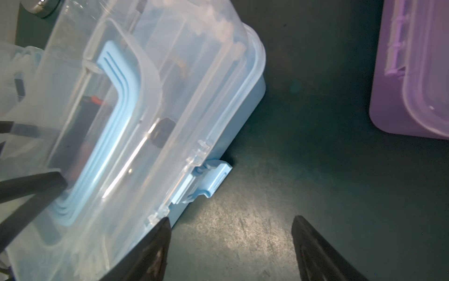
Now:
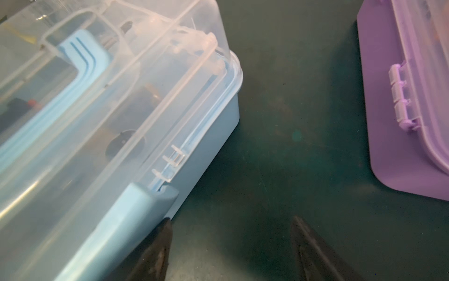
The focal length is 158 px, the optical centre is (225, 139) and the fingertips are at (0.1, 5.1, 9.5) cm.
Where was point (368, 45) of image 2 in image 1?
out of view
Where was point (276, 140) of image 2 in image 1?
[274, 95]
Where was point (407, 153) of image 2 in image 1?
[396, 103]
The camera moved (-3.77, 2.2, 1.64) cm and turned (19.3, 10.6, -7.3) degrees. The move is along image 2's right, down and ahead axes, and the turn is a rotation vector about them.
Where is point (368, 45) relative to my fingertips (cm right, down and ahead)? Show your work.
Same point in image 1: out of view, so can't triangulate
Depth: about 19.6 cm
Right of the camera: about 17.9 cm
Down from the camera: about -10.9 cm
From the fingertips = (right, down, depth) - fingertips = (17.9, -10.9, 19.6) - (0.1, 5.1, 9.5) = (17.8, -16.0, 10.1) cm
Is that point where the fingertips would close? no
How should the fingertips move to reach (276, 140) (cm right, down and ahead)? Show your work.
Same point in image 1: (274, 95)
Lens distortion: small
With the camera's turn undone = (274, 95) rotated by (-19.3, -10.6, 7.3) degrees = (244, 154)
Shift in x = 244 - 276 = -32 px
Pixels from centre = 244 - 225 = 19 px
Depth = (focal length * move right - pixels from centre * move ahead) / shift = (158 * (-3.77) - 19 * 1.64) / (-32) = (-595.66 - 31.16) / (-32) = -626.82 / (-32) = 19.6 cm
Right of the camera = (x - centre x) * depth / focal length = (276 - 225) * 19.6 / 158 = 6.3 cm
Down from the camera = (y - centre y) * depth / focal length = (140 - 139) * 19.6 / 158 = 0.1 cm
From the fingertips = (right, down, depth) - fingertips = (6.3, 0.1, 19.6) - (0.1, 5.1, 9.5) = (6.2, -5.0, 10.1) cm
Is that point where the fingertips would close? no
